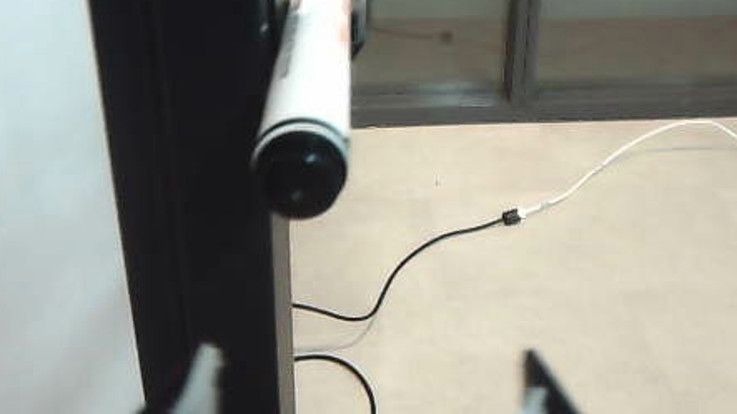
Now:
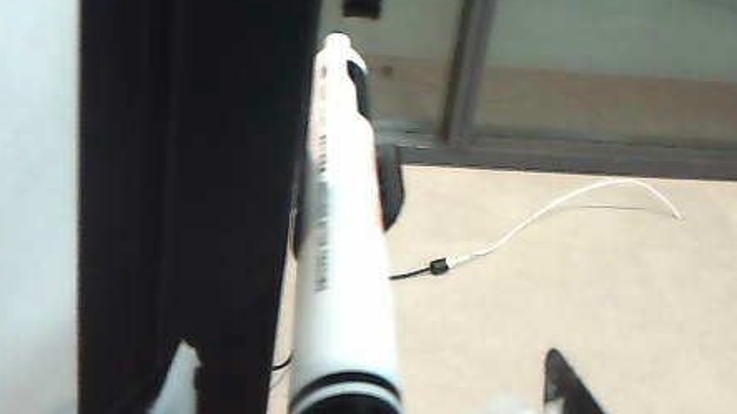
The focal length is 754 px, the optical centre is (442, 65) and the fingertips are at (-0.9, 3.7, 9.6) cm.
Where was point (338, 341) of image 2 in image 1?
[296, 103]
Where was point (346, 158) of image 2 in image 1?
[319, 0]
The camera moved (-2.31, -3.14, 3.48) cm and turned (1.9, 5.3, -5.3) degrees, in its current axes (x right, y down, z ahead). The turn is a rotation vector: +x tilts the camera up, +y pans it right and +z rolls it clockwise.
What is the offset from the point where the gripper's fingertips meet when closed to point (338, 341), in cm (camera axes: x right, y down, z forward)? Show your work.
In image 1: (296, 103)
Lens distortion: small
Without the rotation = (296, 103) rotated by (-1.9, -5.3, 5.3) degrees = (218, 112)
Disparity in y = 112 - 341 = -229 px
Pixels from centre = 112 - 65 = 47 px
Depth = (focal length * move down - pixels from centre * move ahead) / disparity = (754 * (-3.14) - 47 * 3.48) / (-229) = (-2367.56 - 163.56) / (-229) = -2531.12 / (-229) = 11.1 cm
Right of the camera = (x - centre x) * depth / focal length = (338 - 442) * 11.1 / 754 = -1.5 cm
Down from the camera = (y - centre y) * depth / focal length = (341 - 65) * 11.1 / 754 = 4.1 cm
Offset = (right, down, depth) - fingertips = (-1.5, 4.1, 11.1) - (-0.9, 3.7, 9.6) = (-0.6, 0.4, 1.5) cm
Between the fingers? maybe
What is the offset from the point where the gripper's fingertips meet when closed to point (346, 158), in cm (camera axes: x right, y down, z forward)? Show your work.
In image 1: (319, 0)
Lens distortion: small
Without the rotation = (319, 0) rotated by (-1.9, -5.3, 5.3) degrees = (252, 10)
Disparity in y = 10 - 158 = -148 px
Pixels from centre = 10 - 65 = -55 px
Depth = (focal length * move down - pixels from centre * move ahead) / disparity = (754 * (-3.14) - (-55) * 3.48) / (-148) = (-2367.56 - (-191.4)) / (-148) = -2176.16 / (-148) = 14.7 cm
Right of the camera = (x - centre x) * depth / focal length = (346 - 442) * 14.7 / 754 = -1.9 cm
Down from the camera = (y - centre y) * depth / focal length = (158 - 65) * 14.7 / 754 = 1.8 cm
Offset = (right, down, depth) - fingertips = (-1.9, 1.8, 14.7) - (-0.9, 3.7, 9.6) = (-1.0, -1.9, 5.1) cm
Between the fingers? no
